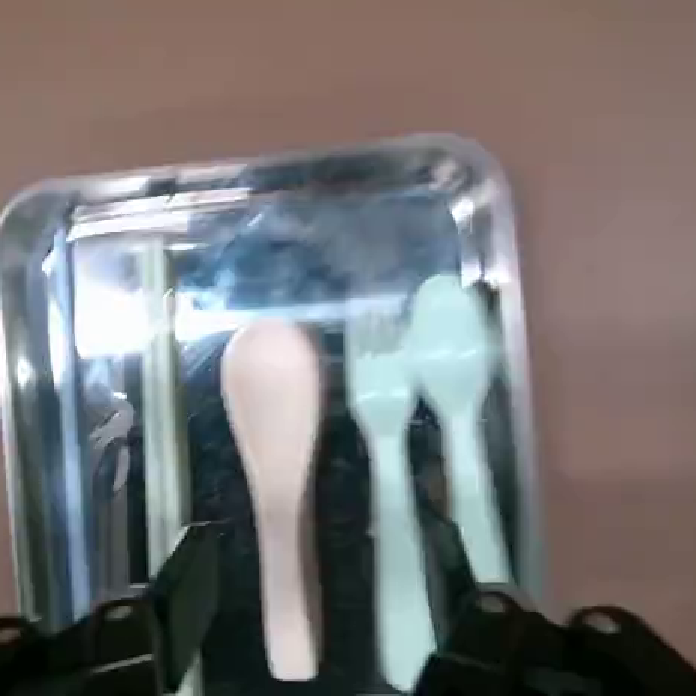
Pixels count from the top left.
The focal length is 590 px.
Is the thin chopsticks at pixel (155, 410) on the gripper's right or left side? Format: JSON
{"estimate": "left"}
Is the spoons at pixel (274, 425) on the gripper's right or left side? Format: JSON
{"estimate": "left"}
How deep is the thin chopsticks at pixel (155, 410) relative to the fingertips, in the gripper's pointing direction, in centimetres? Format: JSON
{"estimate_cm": 9.3}
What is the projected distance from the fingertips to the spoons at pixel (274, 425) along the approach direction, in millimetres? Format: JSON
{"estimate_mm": 79}
